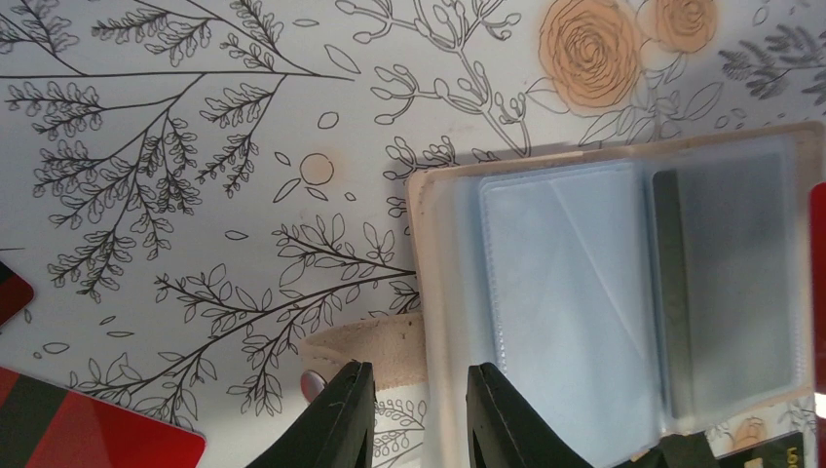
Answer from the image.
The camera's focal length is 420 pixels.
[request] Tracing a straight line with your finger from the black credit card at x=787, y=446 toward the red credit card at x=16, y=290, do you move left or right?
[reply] left
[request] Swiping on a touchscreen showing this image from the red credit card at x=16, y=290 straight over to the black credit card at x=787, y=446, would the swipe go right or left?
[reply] right
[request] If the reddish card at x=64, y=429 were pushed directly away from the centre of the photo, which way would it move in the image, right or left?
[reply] left
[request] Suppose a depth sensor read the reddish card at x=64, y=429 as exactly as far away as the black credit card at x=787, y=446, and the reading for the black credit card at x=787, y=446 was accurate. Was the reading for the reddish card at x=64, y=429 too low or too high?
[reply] too high
